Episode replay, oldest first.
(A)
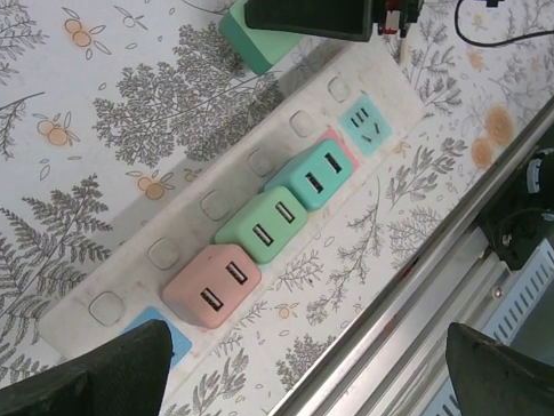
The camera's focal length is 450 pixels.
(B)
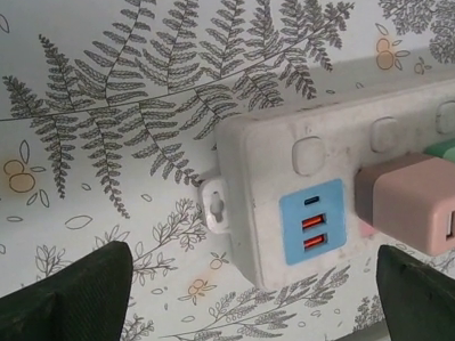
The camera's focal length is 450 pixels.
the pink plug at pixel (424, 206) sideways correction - 7 centimetres right
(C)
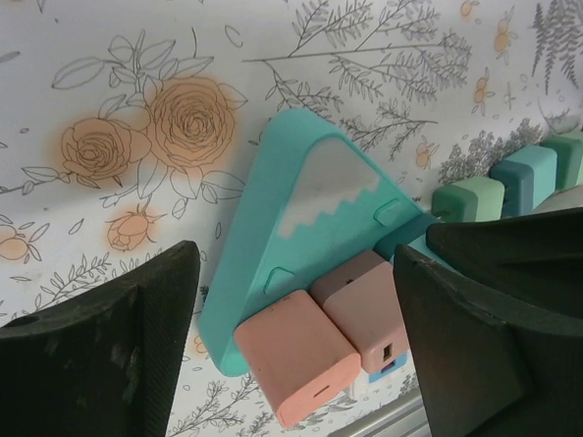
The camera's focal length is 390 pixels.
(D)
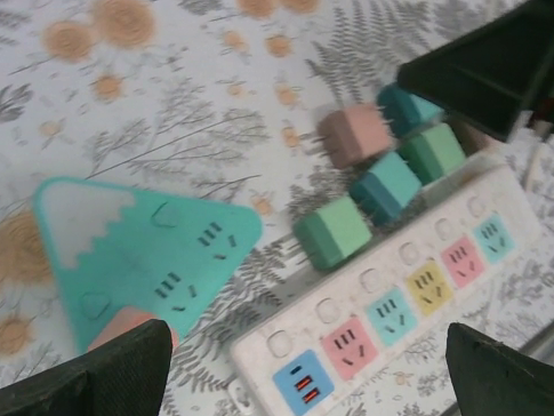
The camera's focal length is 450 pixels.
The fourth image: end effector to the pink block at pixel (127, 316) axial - 6 centimetres
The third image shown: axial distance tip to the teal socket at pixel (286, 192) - 2 centimetres
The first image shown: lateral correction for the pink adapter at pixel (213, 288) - 4 centimetres left
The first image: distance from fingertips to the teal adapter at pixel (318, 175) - 12 centimetres
